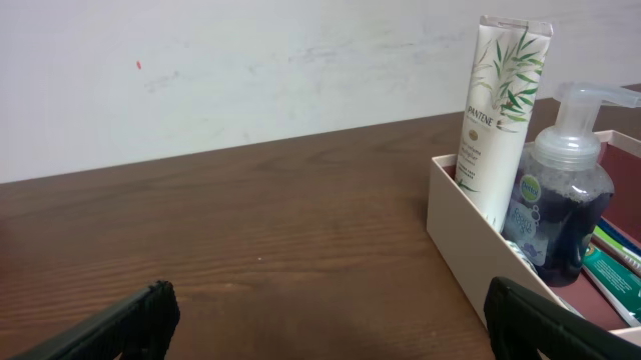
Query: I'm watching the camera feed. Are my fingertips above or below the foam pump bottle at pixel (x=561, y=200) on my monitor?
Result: In the picture, the fingertips are below the foam pump bottle at pixel (x=561, y=200).
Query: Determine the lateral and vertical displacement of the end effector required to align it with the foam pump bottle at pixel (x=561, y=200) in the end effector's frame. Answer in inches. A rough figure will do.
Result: The in-plane displacement from the gripper axis to the foam pump bottle at pixel (x=561, y=200) amounts to 7in right and 2in down.
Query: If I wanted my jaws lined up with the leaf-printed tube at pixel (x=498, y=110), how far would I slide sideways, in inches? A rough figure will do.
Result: Roughly 5in right for the leaf-printed tube at pixel (x=498, y=110).
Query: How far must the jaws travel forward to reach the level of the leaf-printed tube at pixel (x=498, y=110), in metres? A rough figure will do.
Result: The leaf-printed tube at pixel (x=498, y=110) is 0.17m ahead.
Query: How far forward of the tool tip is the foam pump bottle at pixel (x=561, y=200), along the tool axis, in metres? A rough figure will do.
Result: Around 0.14m forward.
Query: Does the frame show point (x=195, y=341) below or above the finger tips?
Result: Point (x=195, y=341) appears below the finger tips in the frame.
